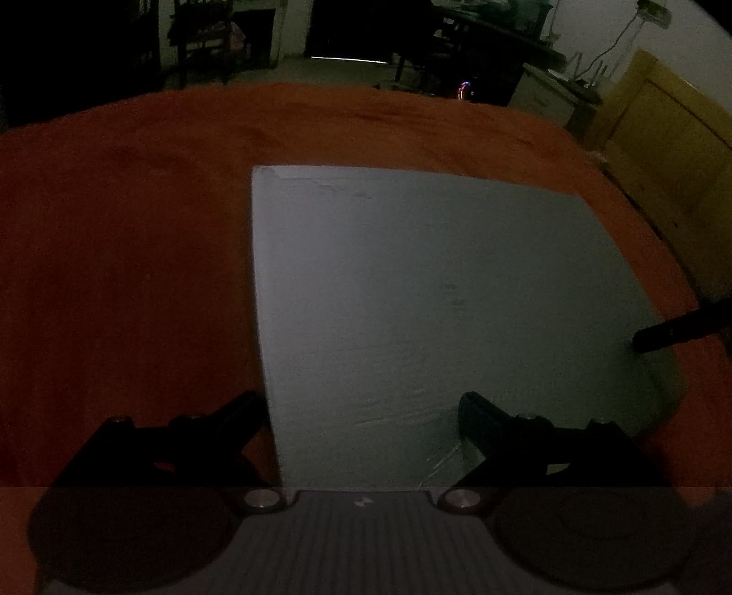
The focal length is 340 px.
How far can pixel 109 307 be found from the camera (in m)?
0.274

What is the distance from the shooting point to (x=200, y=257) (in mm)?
355

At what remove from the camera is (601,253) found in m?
0.263

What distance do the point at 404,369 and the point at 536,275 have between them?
12.8 centimetres

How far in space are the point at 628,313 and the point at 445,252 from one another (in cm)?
17.5

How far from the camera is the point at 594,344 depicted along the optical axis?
19.5 centimetres

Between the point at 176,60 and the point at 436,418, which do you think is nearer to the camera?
the point at 436,418

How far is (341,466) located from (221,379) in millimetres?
199

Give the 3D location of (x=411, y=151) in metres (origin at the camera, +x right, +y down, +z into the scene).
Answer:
(0.077, -0.305, 0.576)

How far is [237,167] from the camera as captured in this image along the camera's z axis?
464 mm

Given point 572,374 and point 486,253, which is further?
point 486,253

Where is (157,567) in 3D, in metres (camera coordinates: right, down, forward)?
(-0.033, 0.039, 0.035)

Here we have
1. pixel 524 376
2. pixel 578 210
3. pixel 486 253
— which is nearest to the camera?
pixel 524 376

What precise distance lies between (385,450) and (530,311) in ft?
0.417

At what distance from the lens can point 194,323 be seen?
30.9 cm

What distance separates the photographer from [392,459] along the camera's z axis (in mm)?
131

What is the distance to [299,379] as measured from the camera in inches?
5.60

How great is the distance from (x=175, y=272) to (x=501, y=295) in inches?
12.97

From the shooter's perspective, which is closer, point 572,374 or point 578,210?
point 572,374

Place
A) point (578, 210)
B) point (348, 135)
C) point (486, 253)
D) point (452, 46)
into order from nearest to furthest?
point (486, 253) → point (578, 210) → point (348, 135) → point (452, 46)

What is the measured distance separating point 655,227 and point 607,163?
274 millimetres

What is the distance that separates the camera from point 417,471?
0.426 feet

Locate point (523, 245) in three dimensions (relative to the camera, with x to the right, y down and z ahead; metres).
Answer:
(0.114, -0.053, 0.232)
